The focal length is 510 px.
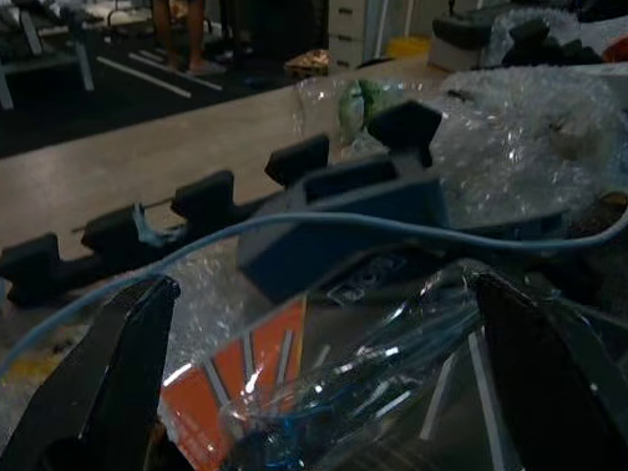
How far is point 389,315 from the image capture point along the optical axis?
0.205 metres

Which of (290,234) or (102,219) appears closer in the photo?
(290,234)

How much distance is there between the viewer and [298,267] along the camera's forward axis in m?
0.242

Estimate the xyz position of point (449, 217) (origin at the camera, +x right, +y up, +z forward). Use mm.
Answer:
(63, 9, 240)

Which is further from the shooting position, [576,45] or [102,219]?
[576,45]

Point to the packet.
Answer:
[295,413]

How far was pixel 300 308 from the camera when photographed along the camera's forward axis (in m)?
0.215

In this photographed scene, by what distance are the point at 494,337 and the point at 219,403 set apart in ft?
0.341

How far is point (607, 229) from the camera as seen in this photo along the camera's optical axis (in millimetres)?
234

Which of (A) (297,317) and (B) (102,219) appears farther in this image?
(B) (102,219)

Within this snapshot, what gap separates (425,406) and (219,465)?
0.066 metres

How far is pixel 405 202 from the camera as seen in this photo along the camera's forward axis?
0.226 meters

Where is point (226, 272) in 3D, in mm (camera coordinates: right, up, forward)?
(-47, -19, 270)

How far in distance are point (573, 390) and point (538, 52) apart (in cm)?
56.4

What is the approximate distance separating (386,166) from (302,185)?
0.044 metres

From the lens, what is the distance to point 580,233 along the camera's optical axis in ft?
0.820

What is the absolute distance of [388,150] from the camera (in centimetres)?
27.0

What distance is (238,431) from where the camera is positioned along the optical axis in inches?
6.29
